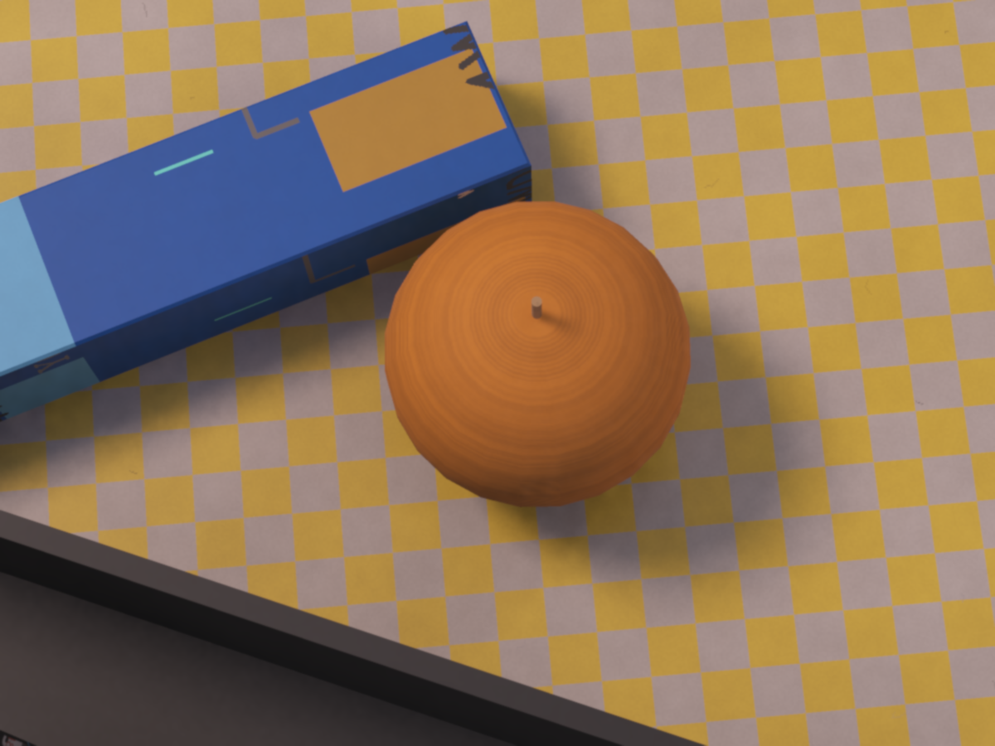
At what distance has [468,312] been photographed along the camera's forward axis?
0.592m

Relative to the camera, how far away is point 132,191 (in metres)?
0.637

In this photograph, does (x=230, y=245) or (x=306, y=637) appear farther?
(x=230, y=245)

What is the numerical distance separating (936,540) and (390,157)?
0.175 metres

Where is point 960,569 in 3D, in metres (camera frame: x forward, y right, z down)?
(0.643, 0.121, 0.052)

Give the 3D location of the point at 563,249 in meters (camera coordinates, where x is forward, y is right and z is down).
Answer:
(0.597, 0.016, -0.030)

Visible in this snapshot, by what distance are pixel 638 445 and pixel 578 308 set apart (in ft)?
0.129

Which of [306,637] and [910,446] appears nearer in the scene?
[306,637]

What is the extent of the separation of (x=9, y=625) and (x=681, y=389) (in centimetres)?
18.6

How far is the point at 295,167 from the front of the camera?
638mm

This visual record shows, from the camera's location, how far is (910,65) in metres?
0.681

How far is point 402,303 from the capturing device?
0.610 m

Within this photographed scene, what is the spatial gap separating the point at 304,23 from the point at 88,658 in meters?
0.187

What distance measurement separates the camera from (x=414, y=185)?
63.6 centimetres

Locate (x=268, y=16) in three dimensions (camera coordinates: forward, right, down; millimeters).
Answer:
(689, -64, -100)

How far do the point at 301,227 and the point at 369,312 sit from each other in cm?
4.1

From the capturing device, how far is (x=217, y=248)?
632 millimetres

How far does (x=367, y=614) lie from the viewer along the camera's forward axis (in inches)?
25.33

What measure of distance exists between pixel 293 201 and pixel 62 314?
6.6 centimetres

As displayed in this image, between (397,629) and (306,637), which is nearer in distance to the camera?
(306,637)

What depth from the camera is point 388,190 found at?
635 mm
